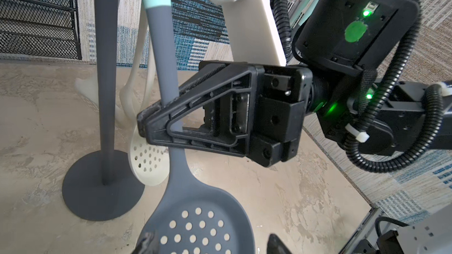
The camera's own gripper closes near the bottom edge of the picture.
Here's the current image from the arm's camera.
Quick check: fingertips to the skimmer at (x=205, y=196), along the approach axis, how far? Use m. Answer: About 0.047 metres
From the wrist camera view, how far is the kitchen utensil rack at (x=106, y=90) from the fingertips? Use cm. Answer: About 18.5 centimetres
